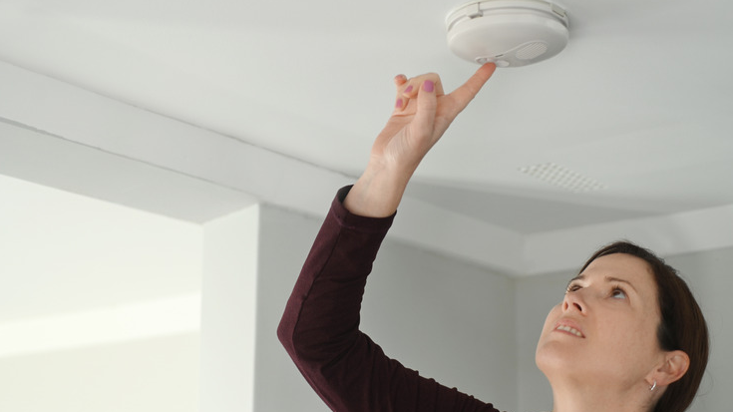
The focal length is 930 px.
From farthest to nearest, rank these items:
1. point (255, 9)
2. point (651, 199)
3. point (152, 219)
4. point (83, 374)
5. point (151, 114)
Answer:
point (83, 374)
point (152, 219)
point (651, 199)
point (151, 114)
point (255, 9)

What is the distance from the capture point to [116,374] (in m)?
4.77

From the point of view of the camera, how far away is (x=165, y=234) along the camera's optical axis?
4074mm

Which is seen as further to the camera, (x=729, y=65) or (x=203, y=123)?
(x=203, y=123)

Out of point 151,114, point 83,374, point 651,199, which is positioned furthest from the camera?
point 83,374

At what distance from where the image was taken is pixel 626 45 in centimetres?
193

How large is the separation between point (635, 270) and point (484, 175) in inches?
41.8

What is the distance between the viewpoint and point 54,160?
2295mm

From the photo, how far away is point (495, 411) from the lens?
5.91ft

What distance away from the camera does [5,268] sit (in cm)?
422

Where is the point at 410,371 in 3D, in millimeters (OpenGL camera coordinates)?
(85, -321, -1796)

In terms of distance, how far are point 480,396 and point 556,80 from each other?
1.48 meters

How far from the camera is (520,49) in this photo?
1.87m

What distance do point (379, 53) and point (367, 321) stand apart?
3.62 ft

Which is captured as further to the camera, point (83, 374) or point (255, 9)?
point (83, 374)

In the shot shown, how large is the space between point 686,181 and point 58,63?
1.82m

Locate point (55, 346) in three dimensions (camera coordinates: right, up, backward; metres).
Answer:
(-1.64, -0.74, -4.88)

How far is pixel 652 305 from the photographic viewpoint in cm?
170

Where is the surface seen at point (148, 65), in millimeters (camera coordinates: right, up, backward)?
(-491, 316, -2079)

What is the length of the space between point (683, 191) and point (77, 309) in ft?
10.4

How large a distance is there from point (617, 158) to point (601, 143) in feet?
0.42

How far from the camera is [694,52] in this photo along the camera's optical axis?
77.4 inches

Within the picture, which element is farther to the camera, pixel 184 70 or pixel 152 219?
pixel 152 219
